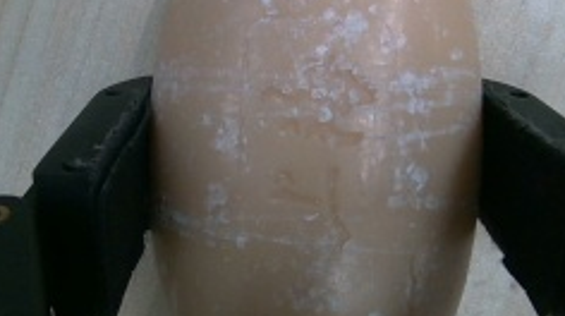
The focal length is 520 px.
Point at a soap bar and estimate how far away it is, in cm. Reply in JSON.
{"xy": [317, 77], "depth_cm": 7.3}
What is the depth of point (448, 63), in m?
0.08
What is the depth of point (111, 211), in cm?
7.0
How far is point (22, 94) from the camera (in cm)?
11.2
